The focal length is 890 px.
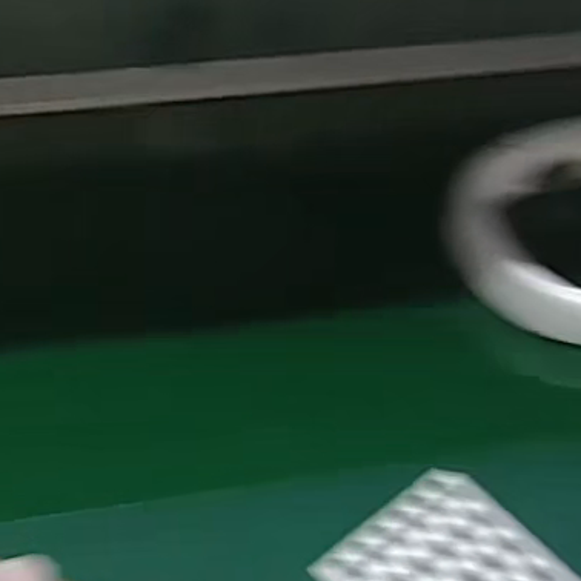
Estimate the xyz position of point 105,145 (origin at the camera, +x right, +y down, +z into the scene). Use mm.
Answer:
(-198, -151, 946)

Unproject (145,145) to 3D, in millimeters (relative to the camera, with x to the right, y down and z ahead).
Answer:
(-153, -148, 934)

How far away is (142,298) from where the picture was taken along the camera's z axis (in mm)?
954

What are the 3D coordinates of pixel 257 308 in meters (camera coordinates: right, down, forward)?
(-0.036, 0.020, 0.923)

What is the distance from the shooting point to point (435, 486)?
54.4 centimetres

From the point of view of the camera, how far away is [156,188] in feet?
3.092

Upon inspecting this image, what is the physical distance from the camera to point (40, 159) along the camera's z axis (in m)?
0.947

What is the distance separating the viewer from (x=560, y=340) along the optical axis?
0.674 m

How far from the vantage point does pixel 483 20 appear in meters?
1.354

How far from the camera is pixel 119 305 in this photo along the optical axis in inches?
37.66

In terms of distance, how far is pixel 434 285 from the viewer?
827 millimetres

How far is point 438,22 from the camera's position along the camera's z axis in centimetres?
137.9

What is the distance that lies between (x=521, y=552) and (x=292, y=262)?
17.37 inches
